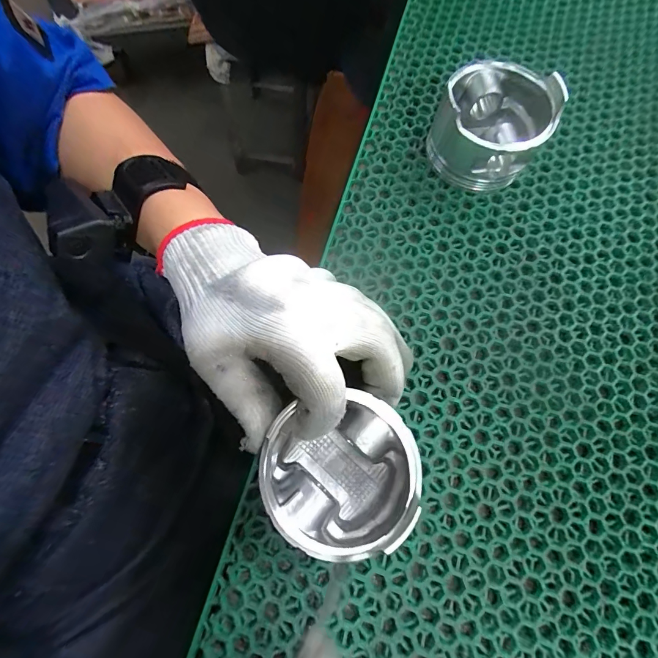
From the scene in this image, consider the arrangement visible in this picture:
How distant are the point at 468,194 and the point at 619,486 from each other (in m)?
0.218

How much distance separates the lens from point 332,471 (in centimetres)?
21.0

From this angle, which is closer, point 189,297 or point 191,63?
point 189,297

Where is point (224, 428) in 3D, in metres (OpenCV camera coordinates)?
(-0.115, 0.110, 0.395)

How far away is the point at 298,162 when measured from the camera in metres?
0.949

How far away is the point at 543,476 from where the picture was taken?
219mm

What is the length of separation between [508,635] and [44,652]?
0.355 metres

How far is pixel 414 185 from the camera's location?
0.908 ft

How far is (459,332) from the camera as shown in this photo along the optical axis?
9.65 inches

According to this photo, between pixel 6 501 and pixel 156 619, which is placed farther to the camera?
pixel 156 619

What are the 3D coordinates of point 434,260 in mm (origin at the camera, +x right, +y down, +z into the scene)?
(77, -50, 262)

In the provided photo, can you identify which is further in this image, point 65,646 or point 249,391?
point 65,646

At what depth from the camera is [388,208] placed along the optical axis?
271mm

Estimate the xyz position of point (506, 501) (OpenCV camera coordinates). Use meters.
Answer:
(0.105, 0.103, 0.214)

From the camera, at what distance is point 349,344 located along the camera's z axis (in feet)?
0.592

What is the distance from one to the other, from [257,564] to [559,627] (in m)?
0.169

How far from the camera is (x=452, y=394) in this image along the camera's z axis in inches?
9.19

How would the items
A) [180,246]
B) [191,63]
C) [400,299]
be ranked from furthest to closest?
[191,63] → [400,299] → [180,246]

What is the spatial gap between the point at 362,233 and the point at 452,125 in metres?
0.123

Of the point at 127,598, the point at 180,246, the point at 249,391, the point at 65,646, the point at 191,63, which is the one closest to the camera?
the point at 249,391

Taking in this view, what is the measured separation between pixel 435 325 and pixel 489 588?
156mm

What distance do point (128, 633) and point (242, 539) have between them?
0.855 feet

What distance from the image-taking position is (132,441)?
299 mm
